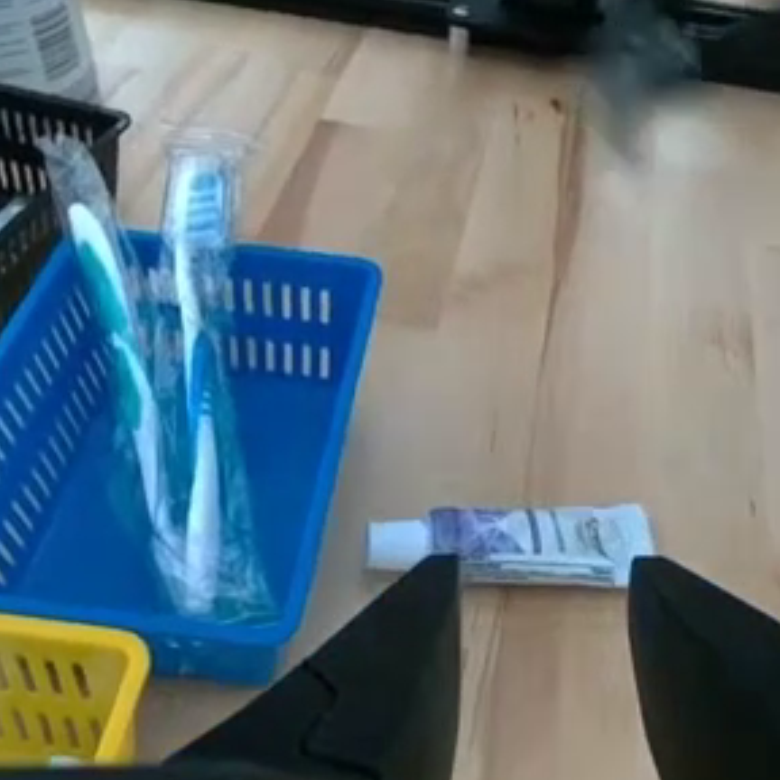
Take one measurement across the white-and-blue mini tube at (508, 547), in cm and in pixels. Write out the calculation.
Real size ~ 10.2 cm
Edges: (366, 547), (656, 547)
Size in the image = 656 - 366 = 290 px
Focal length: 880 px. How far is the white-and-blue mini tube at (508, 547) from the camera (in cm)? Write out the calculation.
Depth = focal length * real size / size in the image = 880 * 10.2 / 290 = 31.0 cm
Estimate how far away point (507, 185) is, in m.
0.45
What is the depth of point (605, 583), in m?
0.30
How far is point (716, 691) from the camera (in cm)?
7.7
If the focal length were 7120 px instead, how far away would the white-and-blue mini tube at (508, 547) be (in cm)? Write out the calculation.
Depth = focal length * real size / size in the image = 7120 * 10.2 / 290 = 250.4 cm
